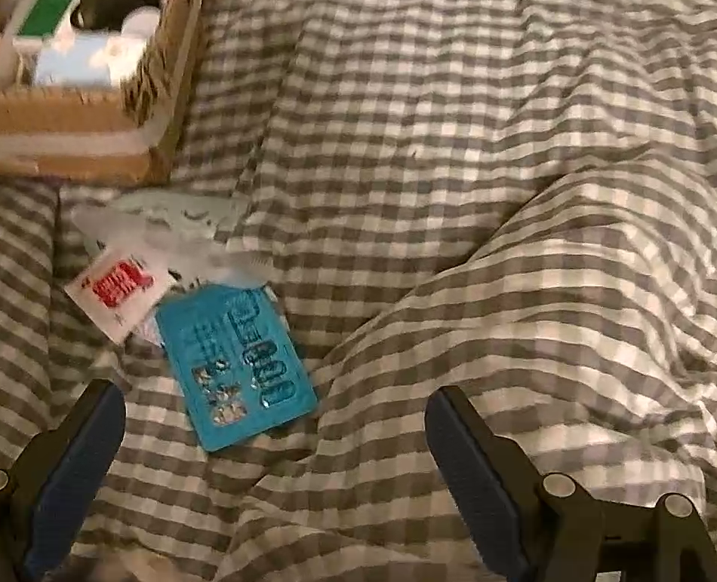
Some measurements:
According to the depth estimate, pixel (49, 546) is 0.058m from the camera.
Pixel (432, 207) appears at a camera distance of 0.288m.
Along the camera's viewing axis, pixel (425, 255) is 0.282m out.
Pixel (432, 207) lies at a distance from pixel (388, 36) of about 0.142m.
